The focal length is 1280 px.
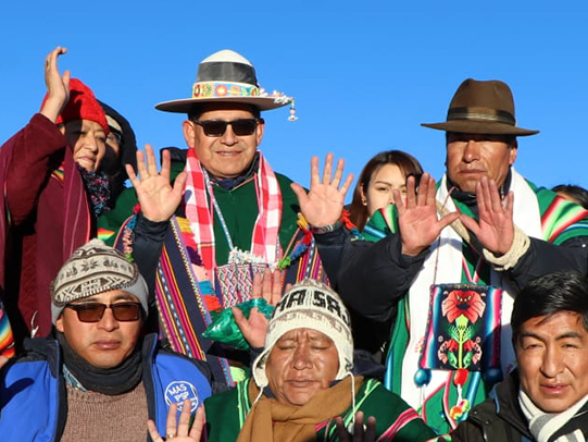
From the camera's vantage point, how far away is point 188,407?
4492 mm

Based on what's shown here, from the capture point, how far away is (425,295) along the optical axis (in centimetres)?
565

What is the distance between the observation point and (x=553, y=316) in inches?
173

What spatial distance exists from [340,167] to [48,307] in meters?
1.44

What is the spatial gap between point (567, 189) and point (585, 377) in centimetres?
457

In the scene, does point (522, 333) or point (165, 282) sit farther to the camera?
point (165, 282)

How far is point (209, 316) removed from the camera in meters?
5.42

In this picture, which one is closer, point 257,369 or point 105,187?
point 257,369

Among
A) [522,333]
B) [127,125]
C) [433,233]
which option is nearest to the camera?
[522,333]

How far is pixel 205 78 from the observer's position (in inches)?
231

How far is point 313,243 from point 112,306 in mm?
1180

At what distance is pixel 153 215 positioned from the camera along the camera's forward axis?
17.7 feet

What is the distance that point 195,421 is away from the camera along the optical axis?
4488 mm

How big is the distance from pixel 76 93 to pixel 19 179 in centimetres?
78

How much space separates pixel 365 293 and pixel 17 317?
5.54ft

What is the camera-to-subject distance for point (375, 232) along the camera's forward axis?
6.05 meters

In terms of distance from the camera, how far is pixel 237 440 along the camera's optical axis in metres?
4.62

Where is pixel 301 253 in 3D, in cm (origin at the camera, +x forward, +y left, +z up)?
(564, -3, -14)

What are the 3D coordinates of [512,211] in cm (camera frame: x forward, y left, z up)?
(553, -94, 4)

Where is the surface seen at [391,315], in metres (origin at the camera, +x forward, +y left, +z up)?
(5.65, -0.43, -0.42)

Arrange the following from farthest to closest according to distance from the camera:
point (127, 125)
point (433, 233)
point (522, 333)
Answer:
1. point (127, 125)
2. point (433, 233)
3. point (522, 333)

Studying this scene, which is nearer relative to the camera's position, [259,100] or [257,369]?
[257,369]

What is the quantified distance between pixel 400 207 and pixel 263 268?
656 millimetres
